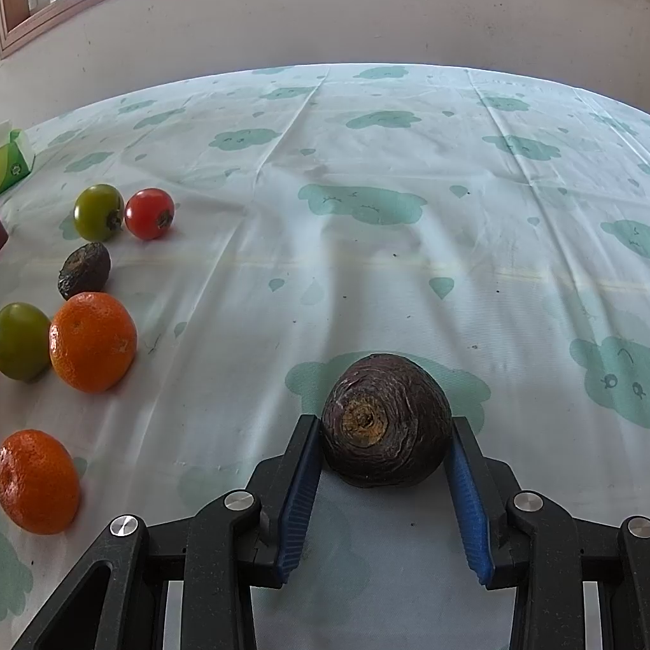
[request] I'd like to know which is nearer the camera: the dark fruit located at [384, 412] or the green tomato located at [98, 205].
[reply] the dark fruit
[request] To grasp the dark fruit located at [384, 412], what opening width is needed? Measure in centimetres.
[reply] 3.8 centimetres
